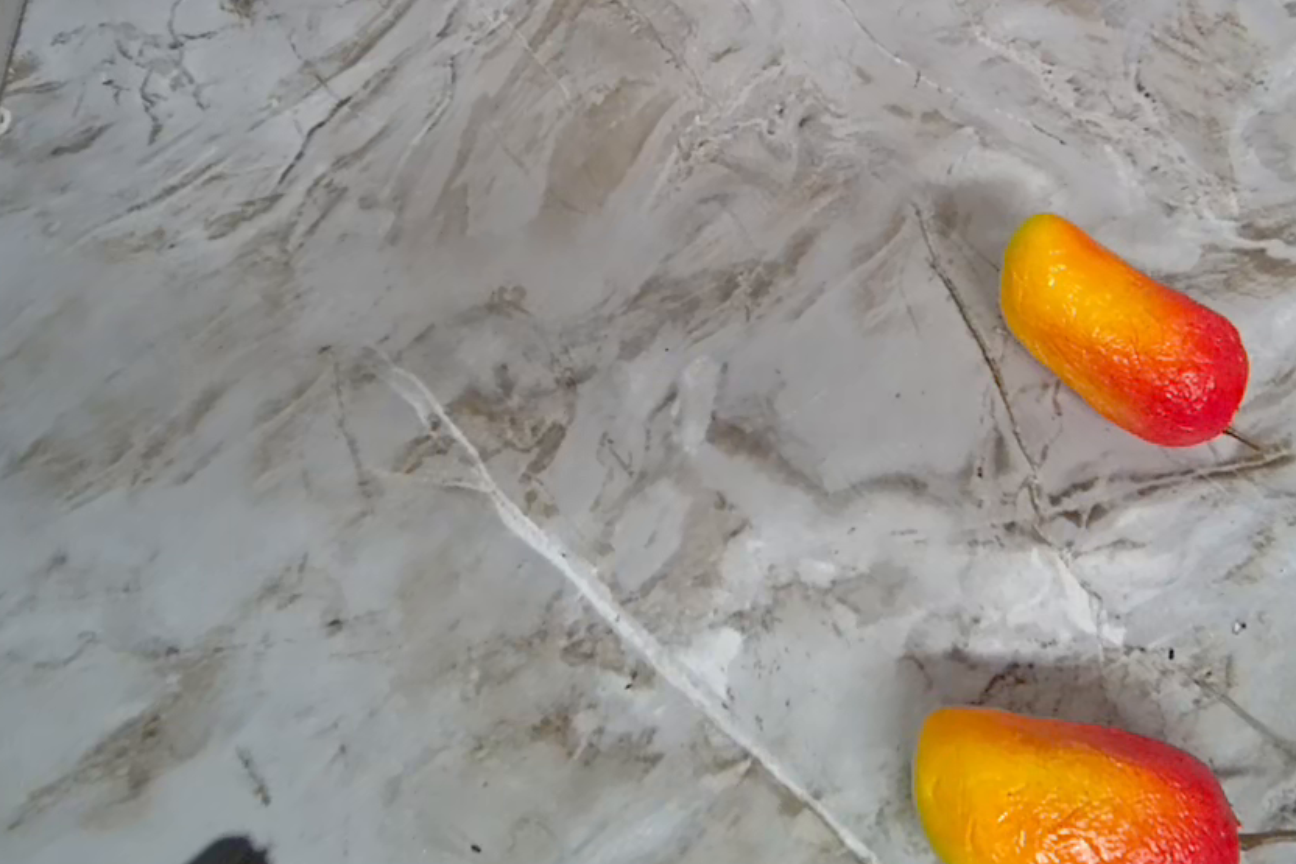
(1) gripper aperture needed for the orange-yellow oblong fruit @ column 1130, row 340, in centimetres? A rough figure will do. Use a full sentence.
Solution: The real-world width of the orange-yellow oblong fruit @ column 1130, row 340 is close to 4 centimetres.
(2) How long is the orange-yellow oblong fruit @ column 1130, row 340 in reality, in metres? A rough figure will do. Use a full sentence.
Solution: The longest side of the orange-yellow oblong fruit @ column 1130, row 340 is approximately 0.08 metres.
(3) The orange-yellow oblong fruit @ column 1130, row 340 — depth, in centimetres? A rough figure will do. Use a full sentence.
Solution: The orange-yellow oblong fruit @ column 1130, row 340 lies at roughly 30 centimetres from the camera.
